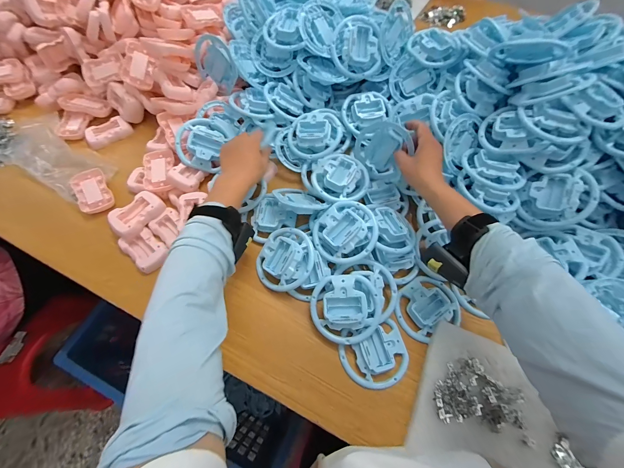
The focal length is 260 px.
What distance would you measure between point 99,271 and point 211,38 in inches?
18.36

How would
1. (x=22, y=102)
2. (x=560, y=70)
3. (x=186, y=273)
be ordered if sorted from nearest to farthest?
(x=186, y=273) < (x=560, y=70) < (x=22, y=102)

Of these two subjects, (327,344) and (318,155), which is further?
(318,155)

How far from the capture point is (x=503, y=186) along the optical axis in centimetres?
42.2

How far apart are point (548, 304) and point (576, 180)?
0.932 ft

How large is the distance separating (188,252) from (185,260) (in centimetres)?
1.1

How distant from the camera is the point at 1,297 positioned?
1.865ft

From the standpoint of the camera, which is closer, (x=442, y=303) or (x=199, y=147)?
(x=442, y=303)

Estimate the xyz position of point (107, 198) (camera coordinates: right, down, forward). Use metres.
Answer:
(-0.377, -0.066, 0.486)

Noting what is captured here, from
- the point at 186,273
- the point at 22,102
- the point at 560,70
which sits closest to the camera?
the point at 186,273

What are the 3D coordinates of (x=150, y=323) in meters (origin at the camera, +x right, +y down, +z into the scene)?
(-0.142, 0.079, 0.232)

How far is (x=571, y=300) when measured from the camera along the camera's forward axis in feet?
0.809

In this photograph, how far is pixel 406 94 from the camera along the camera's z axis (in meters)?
0.541

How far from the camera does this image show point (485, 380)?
0.377 meters

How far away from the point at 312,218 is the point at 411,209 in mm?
194

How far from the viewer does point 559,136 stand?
40.1 centimetres

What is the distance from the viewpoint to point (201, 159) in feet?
1.601

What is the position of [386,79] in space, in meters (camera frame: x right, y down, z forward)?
(0.155, -0.320, 0.545)

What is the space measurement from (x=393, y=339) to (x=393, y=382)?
0.057 m

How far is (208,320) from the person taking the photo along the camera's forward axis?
26.2 centimetres

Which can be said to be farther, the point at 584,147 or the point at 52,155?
the point at 52,155

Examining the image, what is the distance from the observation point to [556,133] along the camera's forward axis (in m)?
0.400

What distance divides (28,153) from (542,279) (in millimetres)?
851
